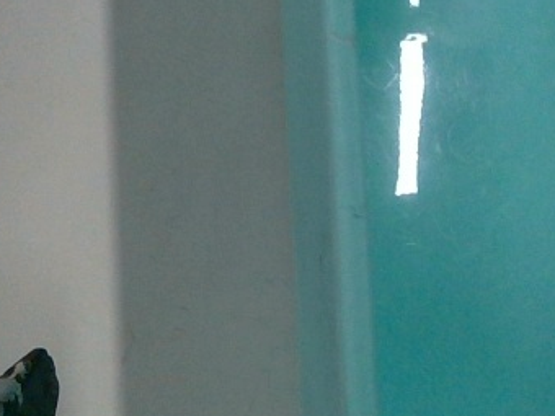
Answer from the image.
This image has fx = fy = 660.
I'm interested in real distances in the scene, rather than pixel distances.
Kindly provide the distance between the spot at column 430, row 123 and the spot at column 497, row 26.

Approximately 3 cm.

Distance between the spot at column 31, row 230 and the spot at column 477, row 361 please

Approximately 12 cm.

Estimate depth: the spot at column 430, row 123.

Approximately 18 cm.

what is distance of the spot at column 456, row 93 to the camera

Approximately 18 cm.

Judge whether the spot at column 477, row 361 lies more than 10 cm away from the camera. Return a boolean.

True

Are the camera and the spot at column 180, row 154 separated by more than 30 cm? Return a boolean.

False

